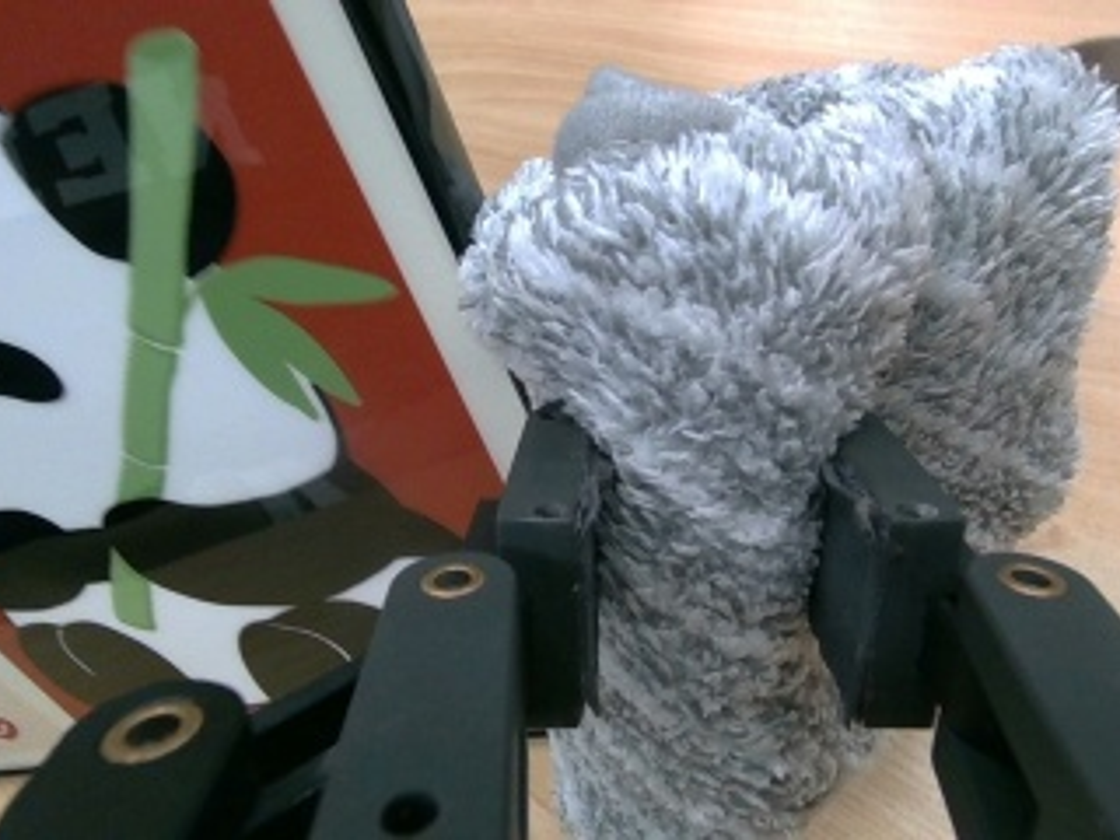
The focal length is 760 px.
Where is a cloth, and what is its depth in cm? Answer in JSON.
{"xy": [806, 351], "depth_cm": 8.0}
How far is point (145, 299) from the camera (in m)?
0.113
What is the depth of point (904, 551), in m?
0.072
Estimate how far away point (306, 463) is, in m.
0.132
